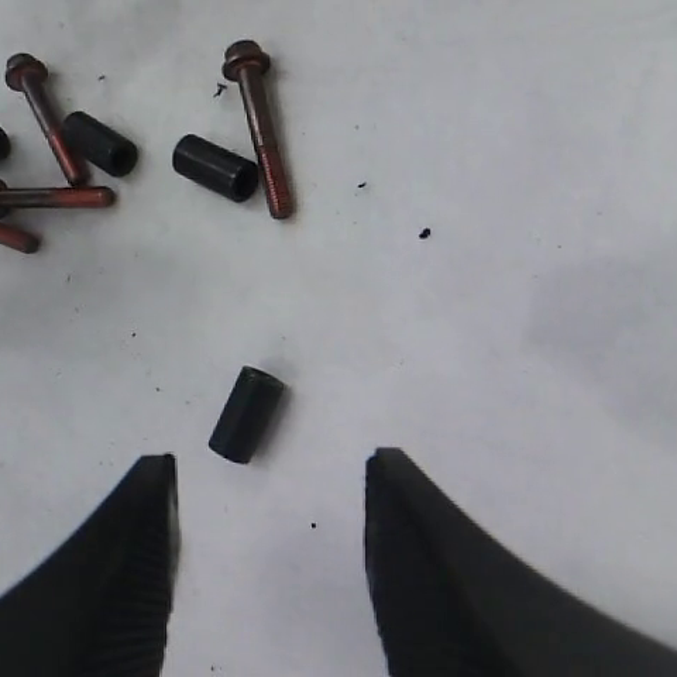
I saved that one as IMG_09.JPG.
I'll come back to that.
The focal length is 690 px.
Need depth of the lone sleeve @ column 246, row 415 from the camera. 26.0 cm.
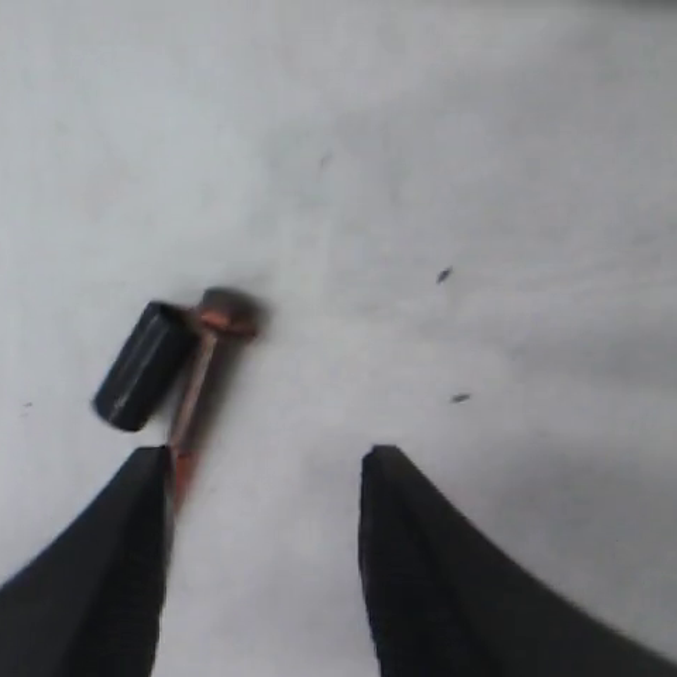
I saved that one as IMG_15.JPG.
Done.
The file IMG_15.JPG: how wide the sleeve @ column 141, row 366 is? 1.8 cm.
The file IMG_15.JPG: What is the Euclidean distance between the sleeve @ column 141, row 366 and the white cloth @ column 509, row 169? 11.2 cm.
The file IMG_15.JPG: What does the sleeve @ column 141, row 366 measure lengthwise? 4.0 cm.
